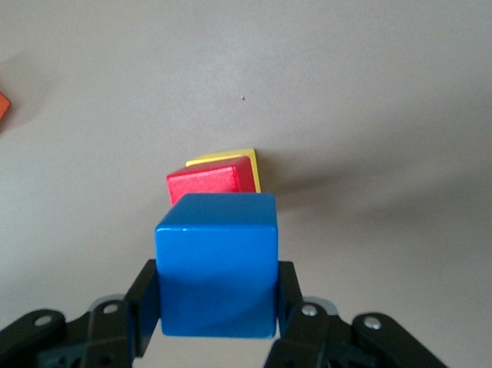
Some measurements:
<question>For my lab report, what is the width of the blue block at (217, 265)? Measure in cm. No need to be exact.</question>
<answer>Around 5 cm.</answer>
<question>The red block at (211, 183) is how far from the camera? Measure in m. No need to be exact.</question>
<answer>Around 0.21 m.</answer>
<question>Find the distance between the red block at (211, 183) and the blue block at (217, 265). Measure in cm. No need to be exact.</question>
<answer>Around 8 cm.</answer>
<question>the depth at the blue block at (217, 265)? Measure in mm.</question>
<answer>Around 135 mm.</answer>
